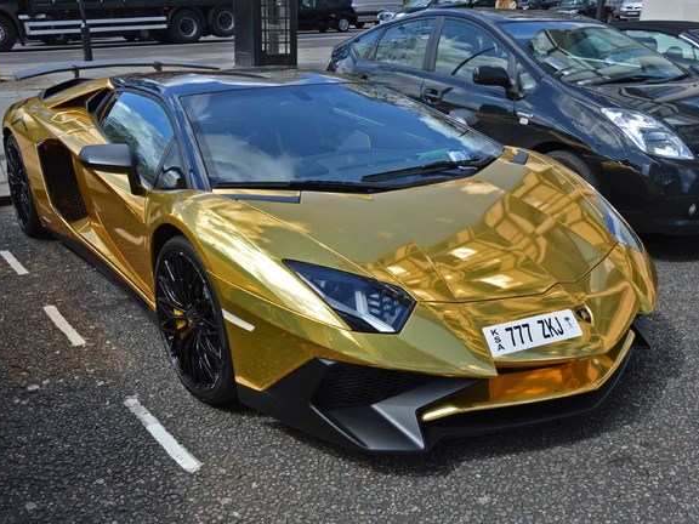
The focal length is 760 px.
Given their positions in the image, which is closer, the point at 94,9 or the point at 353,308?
the point at 353,308

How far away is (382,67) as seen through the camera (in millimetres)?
6358

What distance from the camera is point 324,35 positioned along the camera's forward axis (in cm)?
2461

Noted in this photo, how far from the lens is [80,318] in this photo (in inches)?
152

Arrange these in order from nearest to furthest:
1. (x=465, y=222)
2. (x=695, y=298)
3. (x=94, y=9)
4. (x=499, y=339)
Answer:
(x=499, y=339), (x=465, y=222), (x=695, y=298), (x=94, y=9)

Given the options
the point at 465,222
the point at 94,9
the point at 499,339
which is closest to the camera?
the point at 499,339

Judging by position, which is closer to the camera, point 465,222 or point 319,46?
point 465,222

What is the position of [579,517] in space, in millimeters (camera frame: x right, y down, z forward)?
(704, 782, 2335)

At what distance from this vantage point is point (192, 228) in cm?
285

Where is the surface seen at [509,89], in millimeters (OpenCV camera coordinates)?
(1104, -1197, 5270)

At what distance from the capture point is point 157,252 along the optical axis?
325 cm

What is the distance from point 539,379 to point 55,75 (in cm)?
1224

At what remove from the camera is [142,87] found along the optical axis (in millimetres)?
3814

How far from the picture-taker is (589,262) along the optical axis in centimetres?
287

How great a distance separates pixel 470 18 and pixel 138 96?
115 inches

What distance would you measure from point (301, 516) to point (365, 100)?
2162 millimetres

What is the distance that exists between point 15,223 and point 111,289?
1.79 m

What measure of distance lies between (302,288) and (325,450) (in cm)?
62

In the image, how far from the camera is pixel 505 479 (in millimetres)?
2513

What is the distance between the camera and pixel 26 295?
4184 millimetres

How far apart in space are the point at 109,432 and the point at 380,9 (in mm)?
27159

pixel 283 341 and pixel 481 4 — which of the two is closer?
pixel 283 341

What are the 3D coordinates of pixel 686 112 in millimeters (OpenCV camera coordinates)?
(2094, -932, 4756)
